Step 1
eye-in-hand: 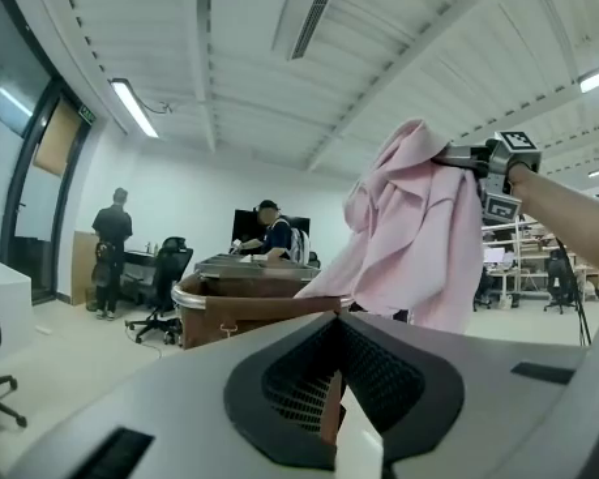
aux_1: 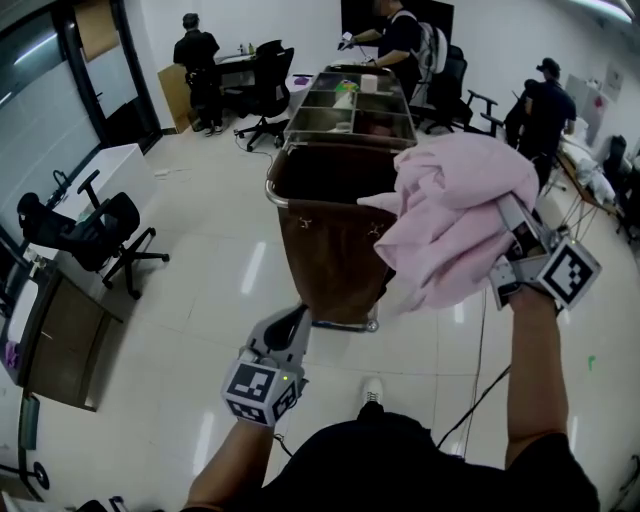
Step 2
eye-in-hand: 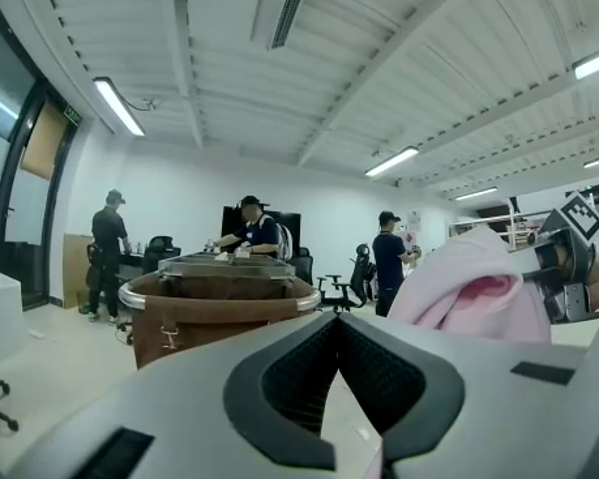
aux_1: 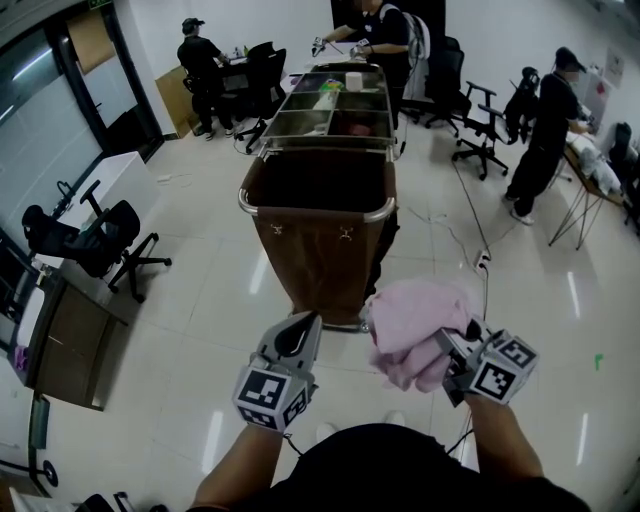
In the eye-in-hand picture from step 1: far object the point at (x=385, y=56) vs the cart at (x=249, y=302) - the point at (x=385, y=56)
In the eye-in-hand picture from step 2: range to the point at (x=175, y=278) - 0.6 m
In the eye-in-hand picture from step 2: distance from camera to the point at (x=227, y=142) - 3.3 m
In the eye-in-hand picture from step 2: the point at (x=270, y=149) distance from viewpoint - 3.6 m
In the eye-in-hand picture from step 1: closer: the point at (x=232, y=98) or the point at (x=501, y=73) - the point at (x=501, y=73)
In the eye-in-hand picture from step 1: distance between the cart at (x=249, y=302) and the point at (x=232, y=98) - 2.7 m
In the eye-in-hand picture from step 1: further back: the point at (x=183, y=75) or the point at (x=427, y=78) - the point at (x=183, y=75)
